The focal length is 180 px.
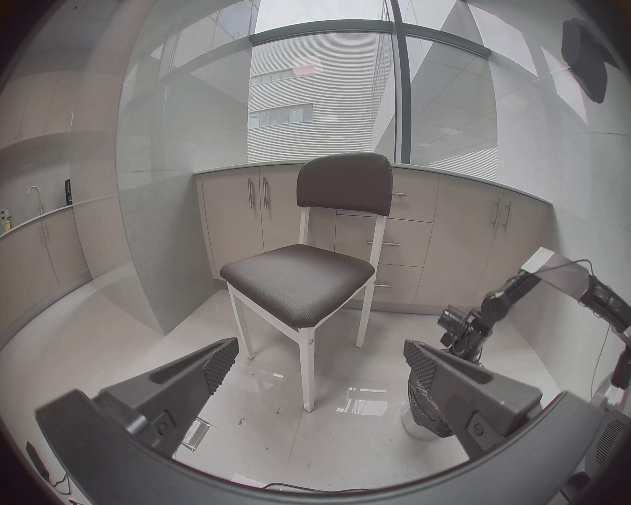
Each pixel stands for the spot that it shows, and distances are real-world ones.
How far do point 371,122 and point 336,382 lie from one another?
1521mm

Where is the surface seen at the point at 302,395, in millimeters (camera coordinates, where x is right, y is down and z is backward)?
(-49, 520, -535)

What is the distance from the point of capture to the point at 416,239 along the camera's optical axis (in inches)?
29.68

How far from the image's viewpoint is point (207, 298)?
1037 mm

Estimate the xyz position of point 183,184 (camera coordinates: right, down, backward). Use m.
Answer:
(-0.701, -0.364, -0.778)

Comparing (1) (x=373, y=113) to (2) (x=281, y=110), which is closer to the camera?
(1) (x=373, y=113)

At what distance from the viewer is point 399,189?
0.690m

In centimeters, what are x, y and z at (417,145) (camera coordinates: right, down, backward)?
(67.3, -71.6, -97.4)

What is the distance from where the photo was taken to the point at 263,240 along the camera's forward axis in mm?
917

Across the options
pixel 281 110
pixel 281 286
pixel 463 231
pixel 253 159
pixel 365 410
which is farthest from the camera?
pixel 253 159

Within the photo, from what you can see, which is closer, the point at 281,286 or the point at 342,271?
the point at 281,286

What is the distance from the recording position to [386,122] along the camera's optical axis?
1020mm

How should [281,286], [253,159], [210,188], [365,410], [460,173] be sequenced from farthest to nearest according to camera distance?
[253,159] > [210,188] > [460,173] > [365,410] > [281,286]

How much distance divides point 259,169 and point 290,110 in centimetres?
77.3

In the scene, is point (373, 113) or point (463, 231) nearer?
point (463, 231)

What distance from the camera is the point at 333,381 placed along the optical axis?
0.594 meters

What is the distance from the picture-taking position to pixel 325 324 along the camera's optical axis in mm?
907

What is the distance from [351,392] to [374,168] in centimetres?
78.5

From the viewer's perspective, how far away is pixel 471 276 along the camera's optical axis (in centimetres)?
74.5

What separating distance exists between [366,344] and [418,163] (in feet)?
3.801

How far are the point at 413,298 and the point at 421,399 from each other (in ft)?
2.023

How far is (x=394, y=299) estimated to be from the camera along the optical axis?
2.907 feet

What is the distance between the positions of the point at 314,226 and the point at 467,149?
1236 mm
